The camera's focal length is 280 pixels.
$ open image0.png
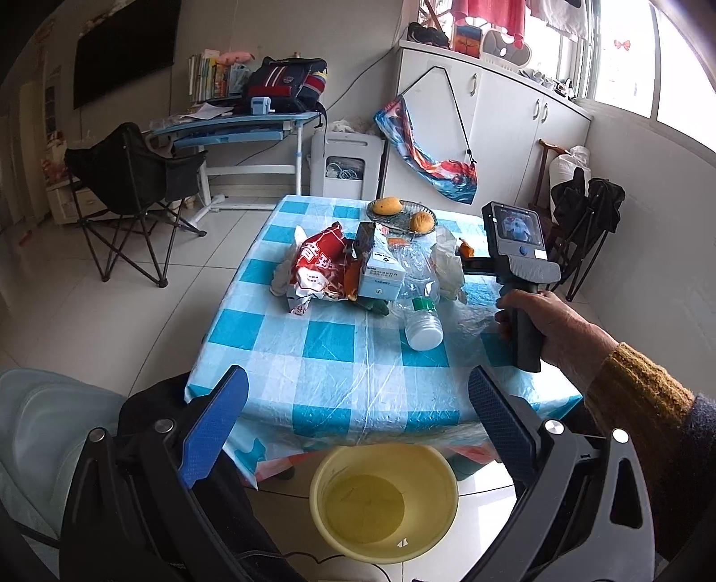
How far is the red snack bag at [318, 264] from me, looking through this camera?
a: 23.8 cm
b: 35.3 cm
b
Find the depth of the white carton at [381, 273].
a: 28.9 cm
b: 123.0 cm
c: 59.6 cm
a
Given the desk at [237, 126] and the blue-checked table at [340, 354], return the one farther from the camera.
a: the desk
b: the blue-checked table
a
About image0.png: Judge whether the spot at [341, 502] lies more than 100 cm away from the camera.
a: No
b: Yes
a
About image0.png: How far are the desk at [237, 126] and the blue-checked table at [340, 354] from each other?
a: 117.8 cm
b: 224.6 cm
a
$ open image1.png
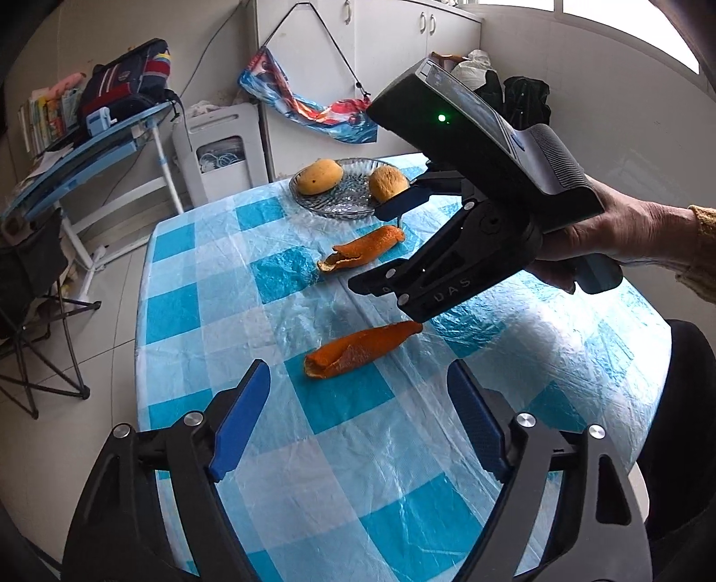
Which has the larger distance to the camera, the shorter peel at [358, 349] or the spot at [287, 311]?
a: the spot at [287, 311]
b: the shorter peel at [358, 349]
a
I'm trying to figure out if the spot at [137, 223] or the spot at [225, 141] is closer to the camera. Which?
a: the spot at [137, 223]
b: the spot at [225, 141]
b
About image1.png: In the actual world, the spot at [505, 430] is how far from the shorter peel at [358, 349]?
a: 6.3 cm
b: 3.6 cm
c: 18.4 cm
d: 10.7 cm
d
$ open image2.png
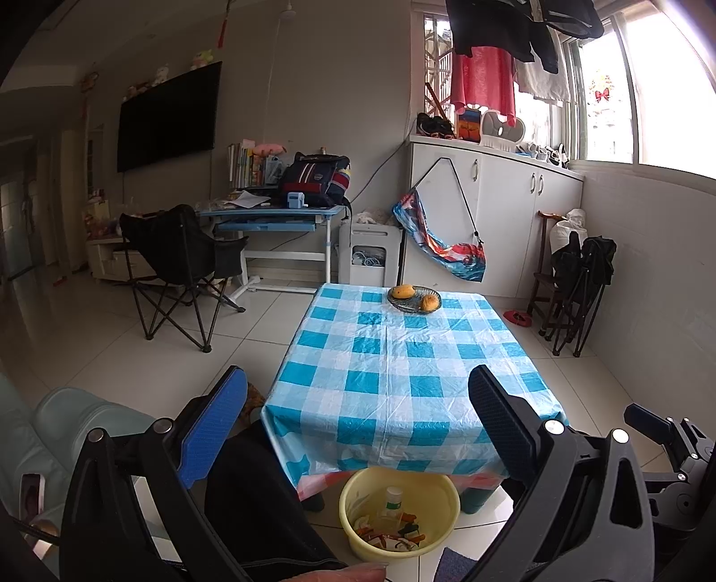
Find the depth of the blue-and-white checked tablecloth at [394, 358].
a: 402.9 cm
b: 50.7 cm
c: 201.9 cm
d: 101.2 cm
b
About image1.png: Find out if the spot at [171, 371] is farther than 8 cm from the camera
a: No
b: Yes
b
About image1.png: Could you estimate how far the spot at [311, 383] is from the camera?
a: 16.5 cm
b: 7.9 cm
a
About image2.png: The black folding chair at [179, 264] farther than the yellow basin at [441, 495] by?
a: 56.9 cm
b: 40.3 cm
a
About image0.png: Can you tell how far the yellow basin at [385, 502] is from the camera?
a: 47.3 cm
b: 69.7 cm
a
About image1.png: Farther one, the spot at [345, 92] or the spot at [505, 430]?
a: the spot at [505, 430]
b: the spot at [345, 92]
b
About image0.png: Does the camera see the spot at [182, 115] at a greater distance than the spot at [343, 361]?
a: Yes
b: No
a
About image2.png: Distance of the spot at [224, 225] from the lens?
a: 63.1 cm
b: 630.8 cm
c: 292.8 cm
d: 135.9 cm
d
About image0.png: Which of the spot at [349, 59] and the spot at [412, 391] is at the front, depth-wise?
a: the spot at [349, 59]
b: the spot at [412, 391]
b
